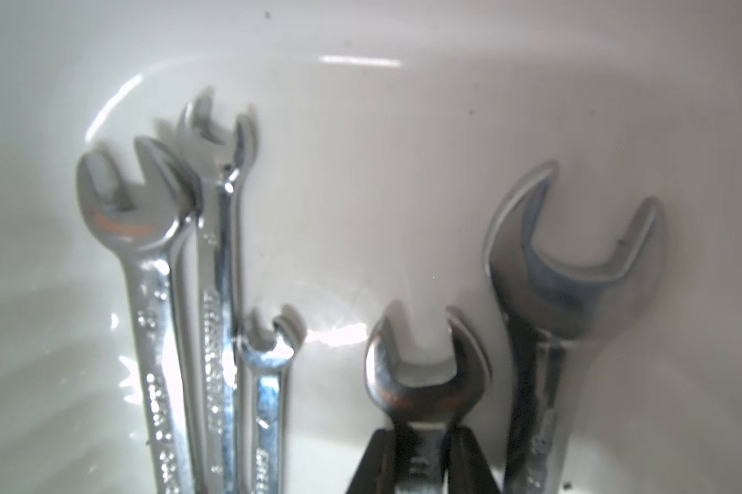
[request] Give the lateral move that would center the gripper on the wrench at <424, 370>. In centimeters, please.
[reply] Looks like 0.2 centimeters right.
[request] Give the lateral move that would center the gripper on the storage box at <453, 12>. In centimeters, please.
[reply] Looks like 0.7 centimeters right.
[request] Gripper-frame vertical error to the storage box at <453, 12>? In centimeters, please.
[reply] Jog 9.4 centimeters up.
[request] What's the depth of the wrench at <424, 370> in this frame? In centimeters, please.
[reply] Roughly 8.4 centimeters.
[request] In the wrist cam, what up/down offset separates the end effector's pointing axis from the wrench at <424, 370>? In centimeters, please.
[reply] You need 2.6 centimeters up.
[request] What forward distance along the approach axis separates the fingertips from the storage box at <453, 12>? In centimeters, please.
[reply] Roughly 1.4 centimeters ahead of the tips.
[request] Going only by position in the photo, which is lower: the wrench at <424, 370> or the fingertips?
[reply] The fingertips are lower in the photo.
